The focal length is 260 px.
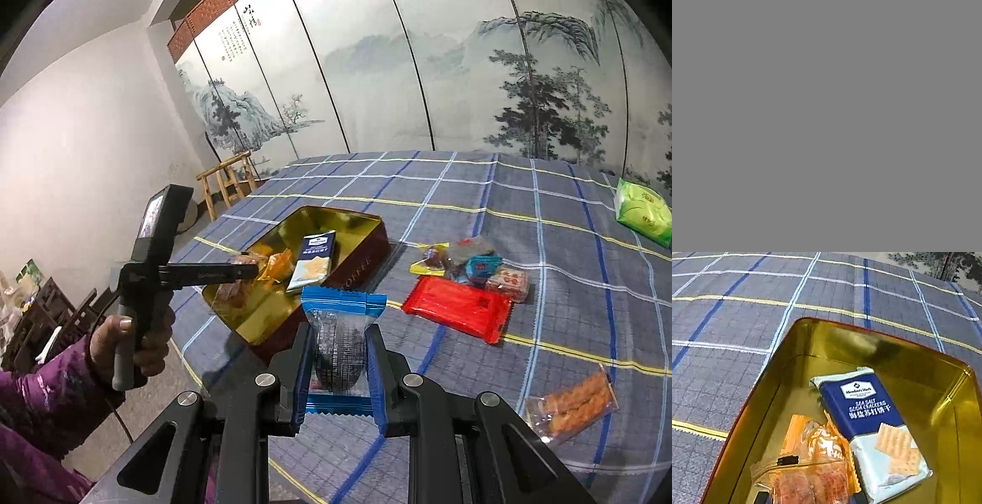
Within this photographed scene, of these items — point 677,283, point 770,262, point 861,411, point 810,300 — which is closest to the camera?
point 861,411

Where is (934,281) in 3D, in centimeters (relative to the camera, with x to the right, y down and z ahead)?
(24.6, -23.5, 53.2)

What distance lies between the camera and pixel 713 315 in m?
0.318

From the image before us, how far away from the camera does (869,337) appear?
237 mm

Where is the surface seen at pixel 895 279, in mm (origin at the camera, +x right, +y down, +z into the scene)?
(139, -206, 484)

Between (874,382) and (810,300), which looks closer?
(874,382)

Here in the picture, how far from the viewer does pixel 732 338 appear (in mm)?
283

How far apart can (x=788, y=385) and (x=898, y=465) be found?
0.392 feet

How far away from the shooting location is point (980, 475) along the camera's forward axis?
0.156 meters

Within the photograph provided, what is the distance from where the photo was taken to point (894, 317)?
1.180ft

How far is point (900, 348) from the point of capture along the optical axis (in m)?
0.235

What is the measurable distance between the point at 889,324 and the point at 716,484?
0.971 ft

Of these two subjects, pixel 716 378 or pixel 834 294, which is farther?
pixel 834 294

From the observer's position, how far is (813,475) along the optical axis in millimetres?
112

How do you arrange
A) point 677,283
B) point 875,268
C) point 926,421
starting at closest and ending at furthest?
point 926,421, point 677,283, point 875,268

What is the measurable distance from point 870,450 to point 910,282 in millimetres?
423

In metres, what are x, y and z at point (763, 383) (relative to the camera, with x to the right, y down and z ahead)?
(-0.045, 0.003, 0.181)

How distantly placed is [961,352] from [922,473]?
22.9 centimetres

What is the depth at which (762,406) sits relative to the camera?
19.0cm

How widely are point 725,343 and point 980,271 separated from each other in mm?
1144

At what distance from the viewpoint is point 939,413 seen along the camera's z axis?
23.9cm

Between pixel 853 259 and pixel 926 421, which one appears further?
pixel 853 259

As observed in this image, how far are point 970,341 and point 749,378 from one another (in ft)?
1.077
